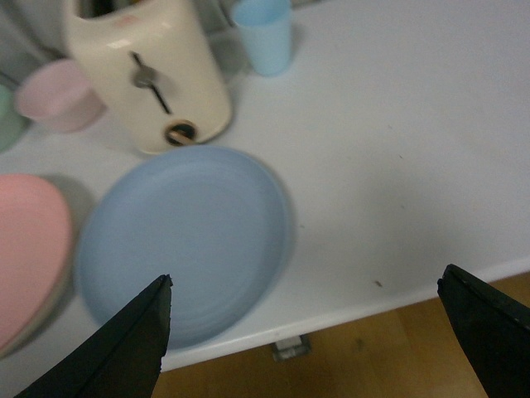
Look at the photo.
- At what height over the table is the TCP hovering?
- 0.225 m.
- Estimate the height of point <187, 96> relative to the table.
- 0.085 m.
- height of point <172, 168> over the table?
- 0.016 m.
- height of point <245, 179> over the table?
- 0.015 m.
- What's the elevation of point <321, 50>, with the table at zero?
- 0.000 m.
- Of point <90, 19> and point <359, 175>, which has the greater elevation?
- Point <90, 19>.
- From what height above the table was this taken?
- 0.323 m.
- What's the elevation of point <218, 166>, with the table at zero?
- 0.015 m.
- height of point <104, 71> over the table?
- 0.142 m.
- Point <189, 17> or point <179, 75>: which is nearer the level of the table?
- Point <179, 75>.
